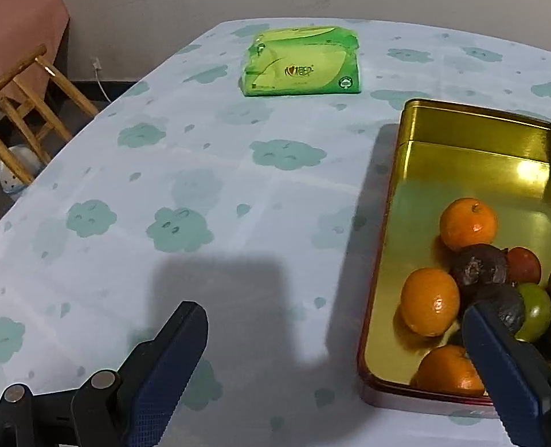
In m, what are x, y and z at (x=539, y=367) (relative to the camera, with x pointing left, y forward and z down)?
(-0.062, 0.063, 0.037)

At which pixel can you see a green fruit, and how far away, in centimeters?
[535,311], 15.4 centimeters

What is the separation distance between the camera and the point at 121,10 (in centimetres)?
137.6

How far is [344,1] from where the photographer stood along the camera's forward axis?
3.079 feet

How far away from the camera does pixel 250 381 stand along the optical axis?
195mm

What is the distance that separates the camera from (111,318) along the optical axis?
0.776ft

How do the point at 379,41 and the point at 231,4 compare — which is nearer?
the point at 379,41

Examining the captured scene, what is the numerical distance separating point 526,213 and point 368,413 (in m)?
0.200

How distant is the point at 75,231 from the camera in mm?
303

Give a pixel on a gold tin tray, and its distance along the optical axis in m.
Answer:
[480, 151], 0.280 m

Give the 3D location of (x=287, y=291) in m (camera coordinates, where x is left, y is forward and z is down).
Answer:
(-0.007, 0.231, 0.045)

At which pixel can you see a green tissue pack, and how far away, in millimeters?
(301,61), 355 millimeters

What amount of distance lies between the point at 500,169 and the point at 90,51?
2.158 meters

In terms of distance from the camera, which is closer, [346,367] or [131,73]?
[346,367]

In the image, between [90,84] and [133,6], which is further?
[90,84]

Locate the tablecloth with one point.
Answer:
[200,186]

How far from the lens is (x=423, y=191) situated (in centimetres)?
26.6

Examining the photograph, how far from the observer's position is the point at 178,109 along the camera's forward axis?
413mm

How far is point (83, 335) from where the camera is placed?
9.04 inches

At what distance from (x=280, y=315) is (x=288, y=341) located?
0.061ft

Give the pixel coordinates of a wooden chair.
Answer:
(11,73)

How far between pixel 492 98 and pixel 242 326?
37.3 centimetres
